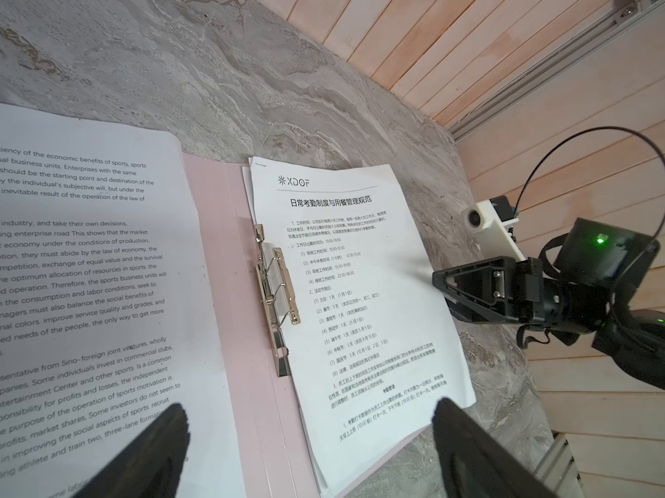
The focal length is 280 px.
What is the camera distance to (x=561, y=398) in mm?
645

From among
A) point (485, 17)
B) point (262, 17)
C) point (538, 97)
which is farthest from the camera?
point (538, 97)

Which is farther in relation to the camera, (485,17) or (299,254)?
(485,17)

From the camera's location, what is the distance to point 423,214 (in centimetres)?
53.1

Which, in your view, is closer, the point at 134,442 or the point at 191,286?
the point at 134,442

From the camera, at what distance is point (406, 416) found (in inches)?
12.95

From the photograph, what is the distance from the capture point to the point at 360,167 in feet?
1.456

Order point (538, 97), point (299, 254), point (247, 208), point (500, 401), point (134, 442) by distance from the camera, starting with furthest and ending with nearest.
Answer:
1. point (538, 97)
2. point (500, 401)
3. point (299, 254)
4. point (247, 208)
5. point (134, 442)

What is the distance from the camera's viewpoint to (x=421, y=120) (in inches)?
26.62

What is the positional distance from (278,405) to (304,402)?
25 millimetres

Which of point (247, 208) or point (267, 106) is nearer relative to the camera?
point (247, 208)

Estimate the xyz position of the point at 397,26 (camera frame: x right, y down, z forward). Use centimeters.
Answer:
(11.6, -38.3, 53.5)

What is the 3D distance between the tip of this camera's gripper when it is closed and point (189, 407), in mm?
144

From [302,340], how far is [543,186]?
0.718 m

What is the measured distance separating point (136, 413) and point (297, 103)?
37.0 cm

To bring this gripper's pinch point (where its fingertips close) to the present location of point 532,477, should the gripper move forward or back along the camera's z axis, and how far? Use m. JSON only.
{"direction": "back", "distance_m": 0.028}

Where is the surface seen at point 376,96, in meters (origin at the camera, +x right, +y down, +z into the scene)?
(0.082, -0.278, 0.561)

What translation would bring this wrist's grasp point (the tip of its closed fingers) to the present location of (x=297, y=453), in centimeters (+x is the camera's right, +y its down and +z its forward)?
(-2.1, 10.8, 13.7)

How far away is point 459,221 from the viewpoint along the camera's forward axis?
63.3 cm

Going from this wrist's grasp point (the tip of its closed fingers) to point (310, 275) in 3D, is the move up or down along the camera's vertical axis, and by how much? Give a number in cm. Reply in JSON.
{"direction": "up", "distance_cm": 2.6}

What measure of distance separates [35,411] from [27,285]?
0.069m

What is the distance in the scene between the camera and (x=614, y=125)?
62.9cm

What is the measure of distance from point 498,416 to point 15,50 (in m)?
0.699

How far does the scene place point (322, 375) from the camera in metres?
0.269

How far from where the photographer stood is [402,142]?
57.1 cm

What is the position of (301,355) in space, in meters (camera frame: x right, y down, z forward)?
(-0.030, 0.094, 0.261)

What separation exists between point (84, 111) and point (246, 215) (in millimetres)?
145
